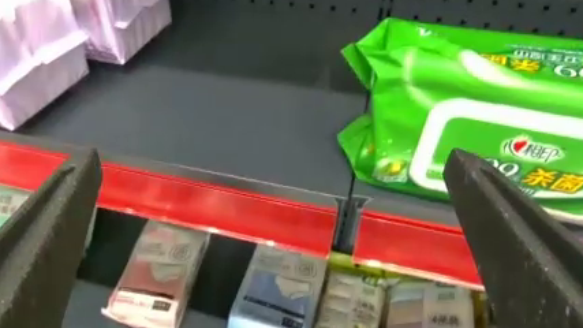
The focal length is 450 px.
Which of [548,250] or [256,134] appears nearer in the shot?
[548,250]

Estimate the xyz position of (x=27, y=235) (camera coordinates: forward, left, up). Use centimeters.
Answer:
(9.0, 5.6, -1.5)

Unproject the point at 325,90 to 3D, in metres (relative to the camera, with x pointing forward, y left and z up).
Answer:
(0.432, -0.031, 0.068)

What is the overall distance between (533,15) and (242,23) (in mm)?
302

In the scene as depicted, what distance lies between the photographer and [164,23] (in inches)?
19.07

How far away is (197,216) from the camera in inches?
13.46

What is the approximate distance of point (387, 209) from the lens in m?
0.313

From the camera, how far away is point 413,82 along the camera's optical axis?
26.5cm

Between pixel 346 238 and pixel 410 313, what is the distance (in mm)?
391

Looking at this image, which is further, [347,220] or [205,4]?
[205,4]

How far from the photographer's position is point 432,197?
1.039 ft

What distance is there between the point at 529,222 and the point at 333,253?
0.228 metres

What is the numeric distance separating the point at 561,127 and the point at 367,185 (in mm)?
121

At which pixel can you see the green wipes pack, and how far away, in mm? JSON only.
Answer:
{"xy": [511, 119], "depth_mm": 259}

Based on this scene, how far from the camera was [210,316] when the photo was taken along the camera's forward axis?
679 mm

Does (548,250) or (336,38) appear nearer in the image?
(548,250)

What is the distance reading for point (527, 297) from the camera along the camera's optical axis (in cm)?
9.8

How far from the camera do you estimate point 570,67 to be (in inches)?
10.59
